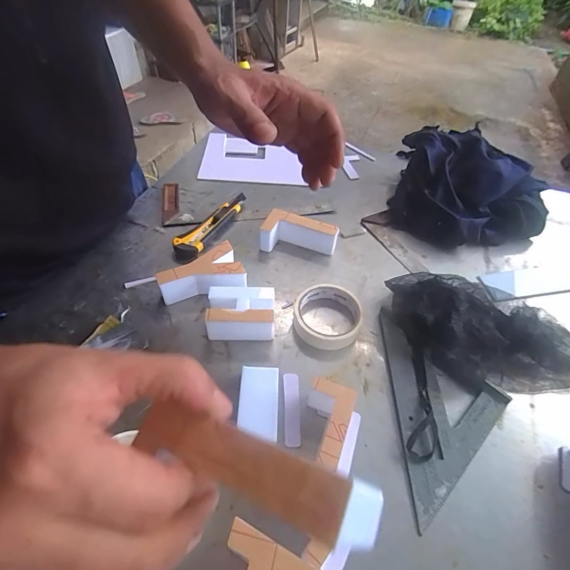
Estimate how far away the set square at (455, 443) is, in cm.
40.0
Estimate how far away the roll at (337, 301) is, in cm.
46.4
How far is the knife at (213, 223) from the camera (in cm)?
57.7
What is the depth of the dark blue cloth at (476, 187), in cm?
62.6
